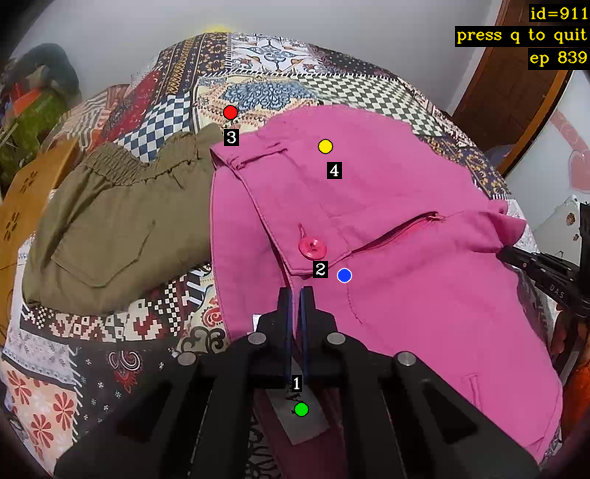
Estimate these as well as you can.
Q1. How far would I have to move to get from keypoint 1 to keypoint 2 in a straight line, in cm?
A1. 7.7 cm

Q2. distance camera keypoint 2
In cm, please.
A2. 12.7 cm

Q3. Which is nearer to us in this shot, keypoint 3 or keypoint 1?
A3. Keypoint 1

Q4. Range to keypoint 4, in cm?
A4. 18.7 cm

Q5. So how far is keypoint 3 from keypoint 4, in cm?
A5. 15.4 cm

